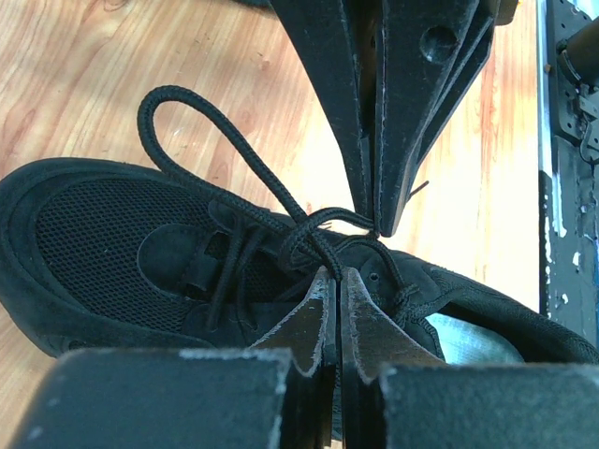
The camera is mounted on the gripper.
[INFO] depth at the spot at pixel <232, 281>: 15.6 centimeters.
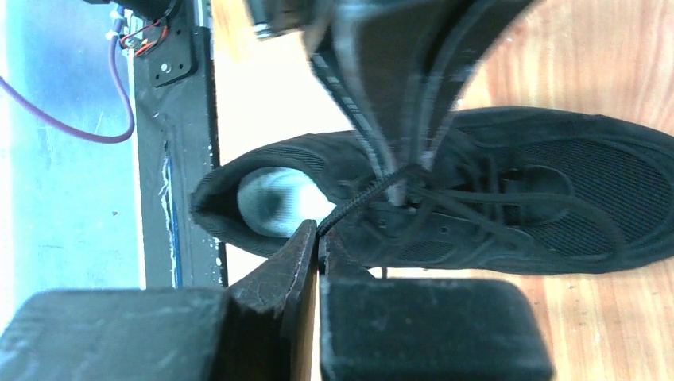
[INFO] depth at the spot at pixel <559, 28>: 21.9 centimeters.
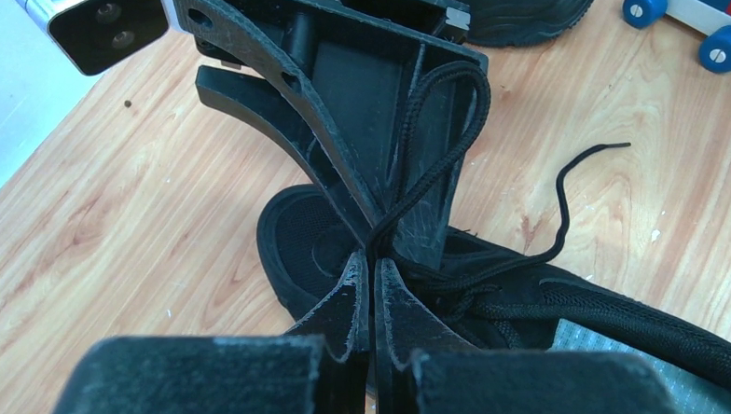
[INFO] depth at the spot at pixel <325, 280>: 20.7 centimeters.
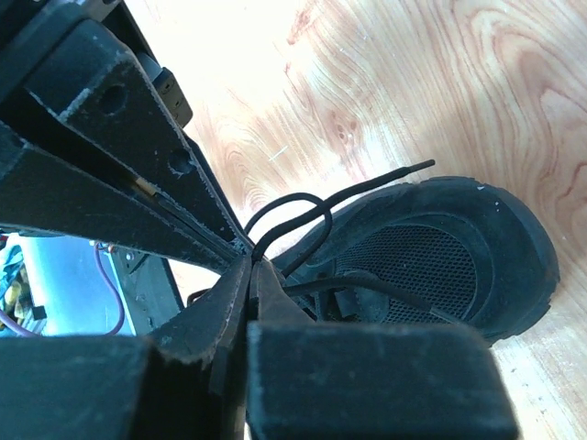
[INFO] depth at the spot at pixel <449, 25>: 22.4 centimeters.
